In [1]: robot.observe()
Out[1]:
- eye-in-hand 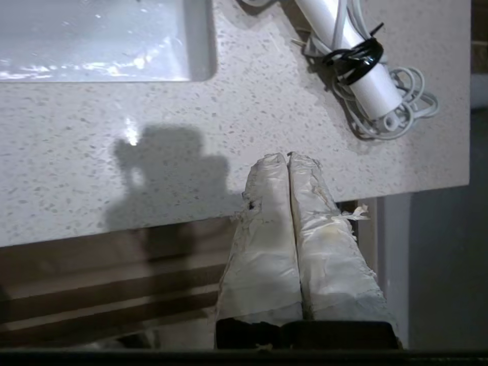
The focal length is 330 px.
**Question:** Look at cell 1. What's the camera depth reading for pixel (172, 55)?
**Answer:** Seen from the camera, pixel (172, 55) lies at a depth of 40.8 cm.

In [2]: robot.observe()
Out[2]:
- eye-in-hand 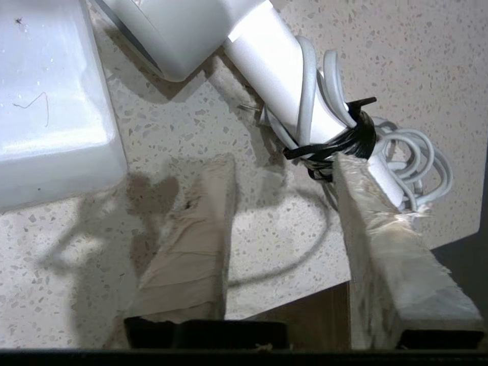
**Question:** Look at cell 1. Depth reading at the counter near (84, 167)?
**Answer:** From where the picture was taken, the counter near (84, 167) is about 28.4 cm away.

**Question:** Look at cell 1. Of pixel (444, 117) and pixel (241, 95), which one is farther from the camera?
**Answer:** Out of pixel (241, 95) and pixel (444, 117), the one further from the camera is pixel (444, 117).

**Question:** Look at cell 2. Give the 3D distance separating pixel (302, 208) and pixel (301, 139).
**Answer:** Pixel (302, 208) and pixel (301, 139) are 7.4 cm apart.

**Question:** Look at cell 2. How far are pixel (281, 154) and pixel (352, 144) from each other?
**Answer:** The estimated distance from pixel (352, 144) to pixel (281, 154) is 6.5 cm.

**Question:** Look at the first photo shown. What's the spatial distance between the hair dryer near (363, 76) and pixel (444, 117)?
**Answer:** The segment joining the hair dryer near (363, 76) and pixel (444, 117) has a length of 16.8 cm.

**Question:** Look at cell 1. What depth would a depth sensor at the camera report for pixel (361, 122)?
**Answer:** The z-distance from the camera to pixel (361, 122) is 34.7 cm.

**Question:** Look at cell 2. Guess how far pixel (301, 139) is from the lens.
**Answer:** The depth of pixel (301, 139) is 19.0 cm.

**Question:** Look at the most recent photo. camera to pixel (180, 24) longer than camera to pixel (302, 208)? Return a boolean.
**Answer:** false

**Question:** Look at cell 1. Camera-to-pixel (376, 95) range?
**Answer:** In camera coordinates, pixel (376, 95) has a depth of 30.5 cm.

